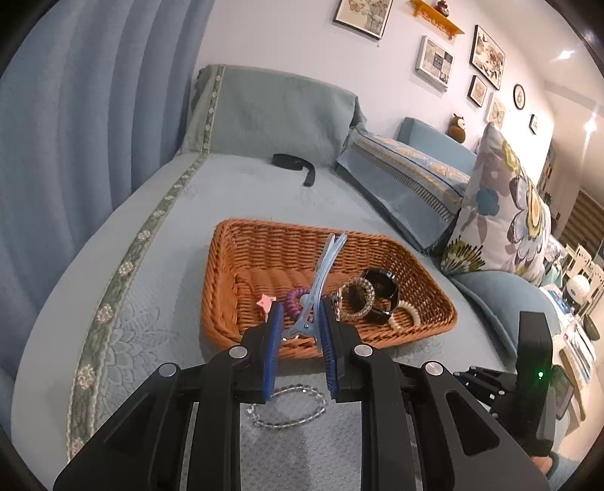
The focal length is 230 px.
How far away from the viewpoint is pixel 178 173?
24.75 inches

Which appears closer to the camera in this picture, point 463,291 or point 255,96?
point 463,291

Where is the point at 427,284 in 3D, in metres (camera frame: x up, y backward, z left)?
(-0.049, -0.293, -0.177)

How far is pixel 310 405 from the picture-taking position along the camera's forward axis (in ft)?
0.60

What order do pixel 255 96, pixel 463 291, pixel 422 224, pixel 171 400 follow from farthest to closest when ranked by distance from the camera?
pixel 255 96
pixel 422 224
pixel 463 291
pixel 171 400

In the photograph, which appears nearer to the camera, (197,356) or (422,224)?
(197,356)

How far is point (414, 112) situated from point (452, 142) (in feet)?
1.13

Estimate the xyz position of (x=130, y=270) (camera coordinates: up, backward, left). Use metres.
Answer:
(-0.029, -0.259, 0.240)

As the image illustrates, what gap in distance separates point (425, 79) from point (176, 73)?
4.758 feet

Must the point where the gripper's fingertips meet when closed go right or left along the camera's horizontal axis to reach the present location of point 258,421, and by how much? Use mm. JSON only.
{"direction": "left", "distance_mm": 38}

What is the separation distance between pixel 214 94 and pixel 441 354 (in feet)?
3.89

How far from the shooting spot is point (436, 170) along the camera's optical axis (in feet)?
1.98

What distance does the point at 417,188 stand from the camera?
61.6 centimetres

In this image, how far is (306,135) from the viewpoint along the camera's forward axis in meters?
1.00

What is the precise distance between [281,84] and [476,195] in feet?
3.11

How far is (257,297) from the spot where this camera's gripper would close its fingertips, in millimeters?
147

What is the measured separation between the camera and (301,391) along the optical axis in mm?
193

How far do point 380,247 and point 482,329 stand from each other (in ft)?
0.95

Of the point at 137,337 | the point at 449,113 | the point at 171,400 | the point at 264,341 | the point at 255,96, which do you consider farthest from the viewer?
the point at 449,113

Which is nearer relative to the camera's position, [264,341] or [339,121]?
[264,341]

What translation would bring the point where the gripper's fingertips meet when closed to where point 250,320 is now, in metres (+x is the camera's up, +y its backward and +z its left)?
(-0.040, -0.106, 0.055)

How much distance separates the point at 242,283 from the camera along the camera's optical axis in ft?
0.91

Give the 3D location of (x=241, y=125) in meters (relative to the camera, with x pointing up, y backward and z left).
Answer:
(0.561, -0.916, 0.276)

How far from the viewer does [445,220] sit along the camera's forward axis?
0.51 metres

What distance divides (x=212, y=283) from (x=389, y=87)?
1.48 metres

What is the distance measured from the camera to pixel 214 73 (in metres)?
0.79

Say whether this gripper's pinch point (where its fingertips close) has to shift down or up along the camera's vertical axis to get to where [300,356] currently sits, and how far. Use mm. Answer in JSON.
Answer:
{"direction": "down", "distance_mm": 46}
